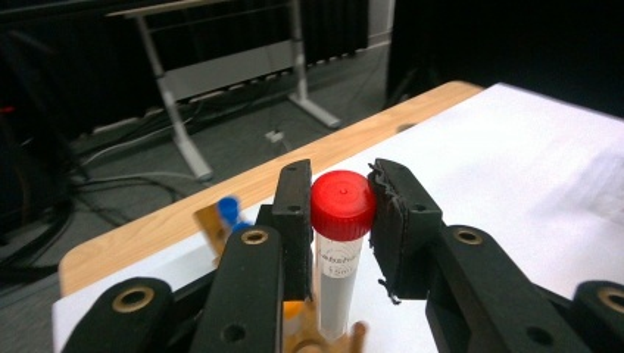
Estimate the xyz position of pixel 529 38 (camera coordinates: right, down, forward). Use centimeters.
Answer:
(70.0, -44.6, 102.2)

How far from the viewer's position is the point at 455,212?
38.7cm

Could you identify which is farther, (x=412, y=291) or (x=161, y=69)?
(x=161, y=69)

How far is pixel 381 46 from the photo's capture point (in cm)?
278.2

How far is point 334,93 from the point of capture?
209.8cm

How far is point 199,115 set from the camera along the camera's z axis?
1.956 metres

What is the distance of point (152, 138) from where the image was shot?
71.13 inches

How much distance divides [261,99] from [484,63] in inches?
52.50

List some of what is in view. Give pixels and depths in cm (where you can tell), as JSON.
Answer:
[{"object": "rack", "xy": [324, 343]}, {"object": "red-capped tube", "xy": [342, 205], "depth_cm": 8.8}]

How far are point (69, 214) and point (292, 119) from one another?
1.154 metres

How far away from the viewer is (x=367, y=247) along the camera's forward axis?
353 millimetres

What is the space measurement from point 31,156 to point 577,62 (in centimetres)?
181.8

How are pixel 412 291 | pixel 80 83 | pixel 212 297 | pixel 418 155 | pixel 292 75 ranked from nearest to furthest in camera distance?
pixel 212 297, pixel 412 291, pixel 418 155, pixel 80 83, pixel 292 75

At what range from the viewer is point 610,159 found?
44.6cm

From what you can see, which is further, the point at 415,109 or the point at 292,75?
the point at 292,75

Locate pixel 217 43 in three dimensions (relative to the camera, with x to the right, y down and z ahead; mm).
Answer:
(-538, -760, 1807)

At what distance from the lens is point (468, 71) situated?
51.37 inches

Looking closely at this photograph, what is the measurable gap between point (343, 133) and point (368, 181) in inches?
19.50
